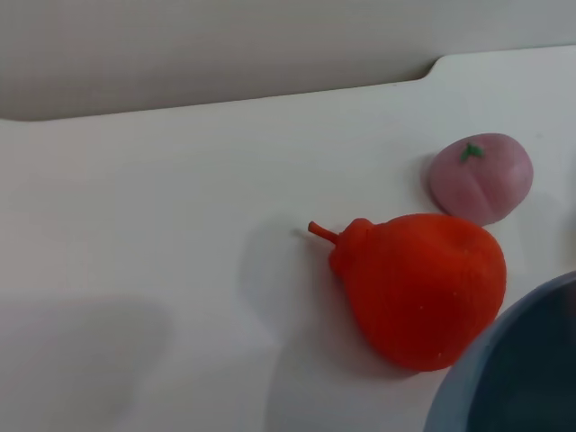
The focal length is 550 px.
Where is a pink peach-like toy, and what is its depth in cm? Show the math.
Location: (480, 176)
Opposite edges: (449, 145), (513, 209)
Apparent size = sqrt((513 - 449)^2 + (209 - 145)^2) = 91 px
Real size ≈ 6.0 cm
Distance from the camera = focal length * real size / apparent size = 550 * 6.0 / 91 = 36.3 cm
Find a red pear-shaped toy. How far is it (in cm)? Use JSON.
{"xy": [418, 288], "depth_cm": 25.8}
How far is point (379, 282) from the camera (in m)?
0.269
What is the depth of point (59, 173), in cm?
28.7
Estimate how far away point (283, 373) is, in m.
0.267
